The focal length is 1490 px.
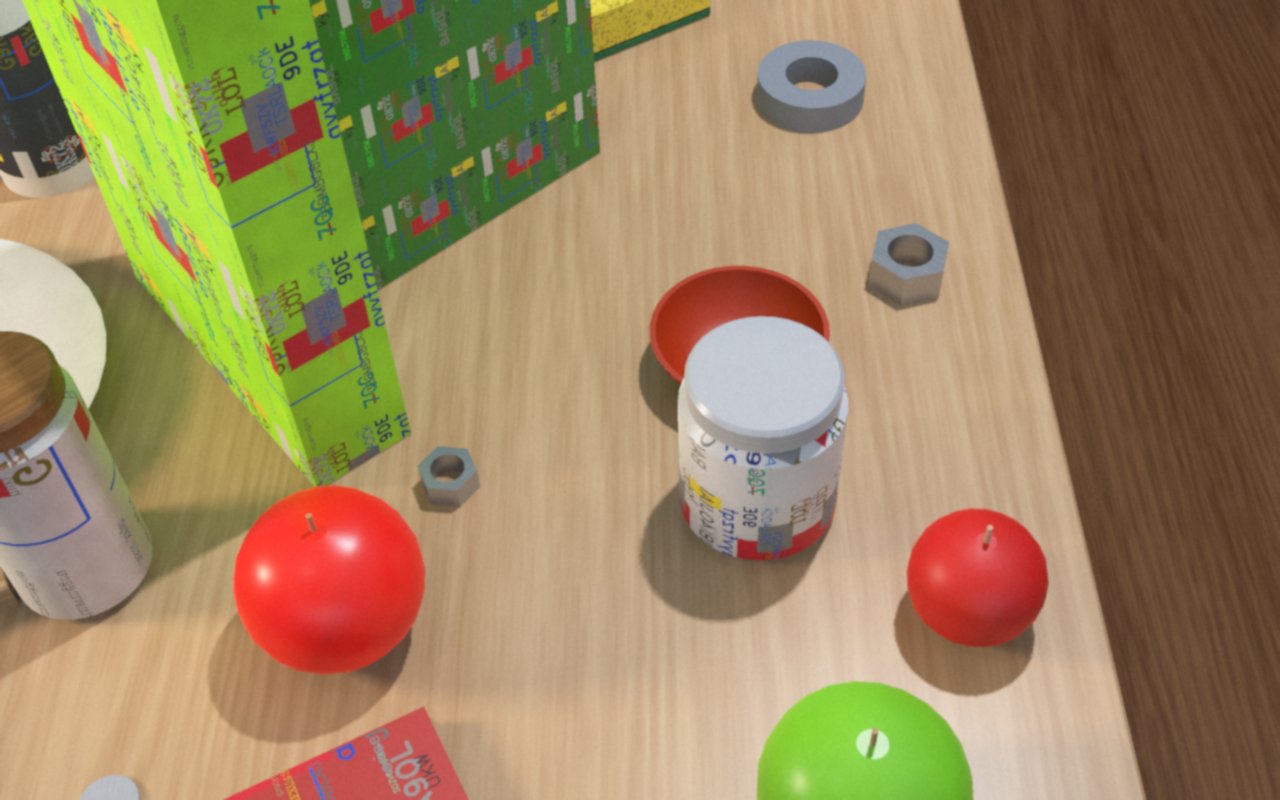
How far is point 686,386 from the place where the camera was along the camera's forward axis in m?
0.643

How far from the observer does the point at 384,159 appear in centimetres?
76.3

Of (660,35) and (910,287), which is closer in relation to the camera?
(910,287)

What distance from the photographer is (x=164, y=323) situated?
80.7 cm

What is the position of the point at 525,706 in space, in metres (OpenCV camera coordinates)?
(-0.050, 0.135, 0.652)

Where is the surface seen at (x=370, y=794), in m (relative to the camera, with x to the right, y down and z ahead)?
(-0.112, 0.164, 0.616)

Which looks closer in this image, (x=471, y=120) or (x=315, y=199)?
(x=315, y=199)

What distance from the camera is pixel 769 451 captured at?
0.632m

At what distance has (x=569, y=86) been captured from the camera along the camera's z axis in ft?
2.728

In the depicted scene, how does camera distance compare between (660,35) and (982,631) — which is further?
(660,35)

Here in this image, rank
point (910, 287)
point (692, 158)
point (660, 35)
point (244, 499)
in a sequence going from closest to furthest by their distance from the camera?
point (244, 499) < point (910, 287) < point (692, 158) < point (660, 35)

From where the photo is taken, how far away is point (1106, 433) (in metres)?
1.847

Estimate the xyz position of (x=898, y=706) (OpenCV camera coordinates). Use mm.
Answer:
(99, 117, 566)

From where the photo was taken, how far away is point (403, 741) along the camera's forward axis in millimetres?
631

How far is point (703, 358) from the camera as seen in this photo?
651mm

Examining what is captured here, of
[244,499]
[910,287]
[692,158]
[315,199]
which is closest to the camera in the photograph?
[315,199]

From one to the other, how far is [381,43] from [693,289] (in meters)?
0.201

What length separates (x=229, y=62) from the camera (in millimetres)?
546

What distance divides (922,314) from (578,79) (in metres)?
0.232

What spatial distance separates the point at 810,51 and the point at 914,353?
236mm

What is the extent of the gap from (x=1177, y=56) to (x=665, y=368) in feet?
6.097

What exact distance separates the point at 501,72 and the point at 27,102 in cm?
27.0

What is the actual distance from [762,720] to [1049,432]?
0.218m
